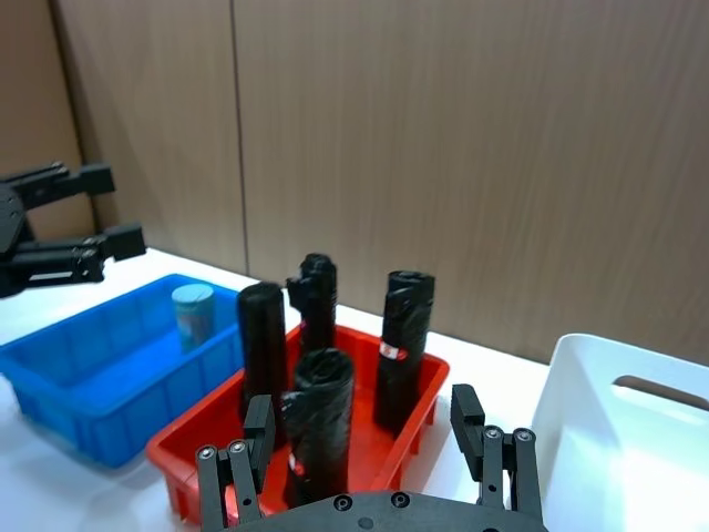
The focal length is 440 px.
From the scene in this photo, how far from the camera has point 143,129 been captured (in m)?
0.761

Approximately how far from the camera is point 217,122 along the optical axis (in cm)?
68.5

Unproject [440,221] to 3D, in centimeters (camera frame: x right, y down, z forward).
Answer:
(11.6, -6.0, 57.5)

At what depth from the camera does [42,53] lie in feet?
2.460

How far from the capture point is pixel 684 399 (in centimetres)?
48.8

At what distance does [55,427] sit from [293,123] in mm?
464

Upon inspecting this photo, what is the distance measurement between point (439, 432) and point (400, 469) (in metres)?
0.102

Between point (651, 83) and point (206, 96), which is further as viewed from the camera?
point (206, 96)

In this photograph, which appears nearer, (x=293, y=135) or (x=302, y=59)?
(x=302, y=59)

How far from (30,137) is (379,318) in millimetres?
687

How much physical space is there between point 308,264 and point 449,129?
9.62 inches

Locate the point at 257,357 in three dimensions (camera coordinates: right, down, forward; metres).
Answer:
(-0.082, 0.078, 0.377)

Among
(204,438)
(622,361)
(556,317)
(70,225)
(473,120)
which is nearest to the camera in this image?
(204,438)

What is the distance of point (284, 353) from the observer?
393 mm

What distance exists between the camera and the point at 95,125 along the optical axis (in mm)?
811

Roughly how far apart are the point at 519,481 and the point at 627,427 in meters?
0.393

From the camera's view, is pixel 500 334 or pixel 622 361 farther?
pixel 500 334

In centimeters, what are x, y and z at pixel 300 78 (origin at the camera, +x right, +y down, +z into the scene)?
(-7.1, -25.9, 59.6)

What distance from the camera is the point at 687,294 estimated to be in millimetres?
471

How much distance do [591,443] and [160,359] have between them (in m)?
0.502

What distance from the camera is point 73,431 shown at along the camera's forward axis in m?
0.398

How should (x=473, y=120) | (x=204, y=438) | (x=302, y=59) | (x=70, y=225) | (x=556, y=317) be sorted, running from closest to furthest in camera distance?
(x=204, y=438) → (x=473, y=120) → (x=556, y=317) → (x=302, y=59) → (x=70, y=225)

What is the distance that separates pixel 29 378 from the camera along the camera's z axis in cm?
40.0
